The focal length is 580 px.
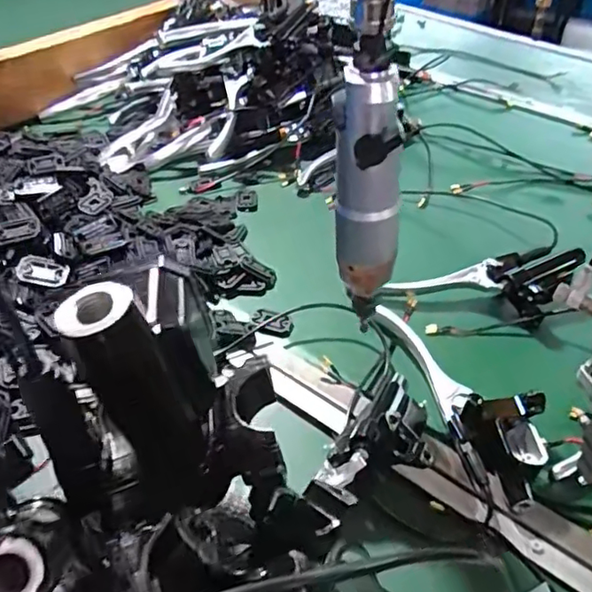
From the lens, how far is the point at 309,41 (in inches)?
29.38

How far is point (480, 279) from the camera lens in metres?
0.544

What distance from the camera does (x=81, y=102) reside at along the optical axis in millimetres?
803

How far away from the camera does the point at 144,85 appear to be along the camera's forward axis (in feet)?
2.548

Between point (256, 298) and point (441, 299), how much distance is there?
0.582 ft

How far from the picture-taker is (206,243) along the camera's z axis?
569 mm

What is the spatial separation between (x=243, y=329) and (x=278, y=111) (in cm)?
34.3

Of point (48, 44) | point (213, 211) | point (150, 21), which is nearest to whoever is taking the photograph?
point (213, 211)

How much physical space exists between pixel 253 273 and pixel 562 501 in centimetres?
32.0

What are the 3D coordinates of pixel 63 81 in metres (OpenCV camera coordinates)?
(-0.319, -0.293, 0.795)

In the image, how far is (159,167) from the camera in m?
0.708

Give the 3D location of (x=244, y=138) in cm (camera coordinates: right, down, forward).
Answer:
(-6.2, -18.7, 69.1)

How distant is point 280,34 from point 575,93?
0.506 metres

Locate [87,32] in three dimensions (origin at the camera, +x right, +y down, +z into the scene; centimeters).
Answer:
(-29.0, -36.6, 80.7)

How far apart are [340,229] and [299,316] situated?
0.151 m

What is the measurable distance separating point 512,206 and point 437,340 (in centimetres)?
25.0

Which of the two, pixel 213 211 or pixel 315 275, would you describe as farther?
pixel 213 211

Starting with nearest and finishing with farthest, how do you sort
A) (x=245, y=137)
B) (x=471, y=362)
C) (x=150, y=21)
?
(x=471, y=362), (x=245, y=137), (x=150, y=21)

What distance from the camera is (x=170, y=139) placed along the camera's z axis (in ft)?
2.289

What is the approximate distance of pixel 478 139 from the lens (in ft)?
2.563

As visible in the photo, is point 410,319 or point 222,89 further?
point 222,89

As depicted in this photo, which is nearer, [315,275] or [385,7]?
[385,7]

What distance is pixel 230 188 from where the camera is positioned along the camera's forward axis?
26.59 inches
